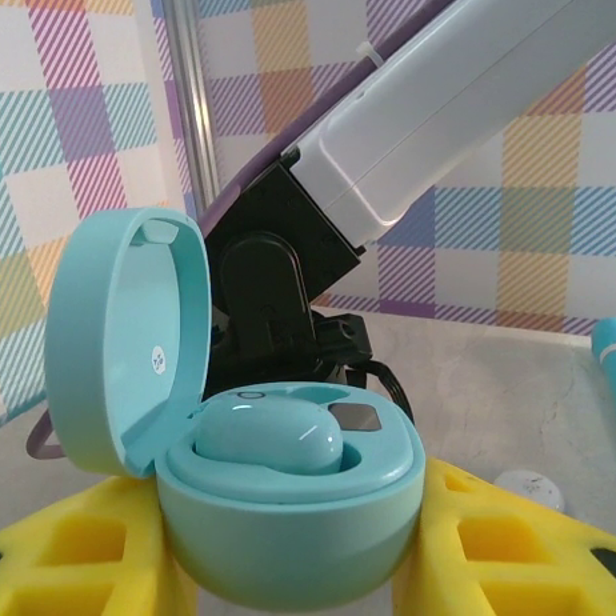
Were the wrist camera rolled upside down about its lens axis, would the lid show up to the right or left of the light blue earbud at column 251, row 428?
right

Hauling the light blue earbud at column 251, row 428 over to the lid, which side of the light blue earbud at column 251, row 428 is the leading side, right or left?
left

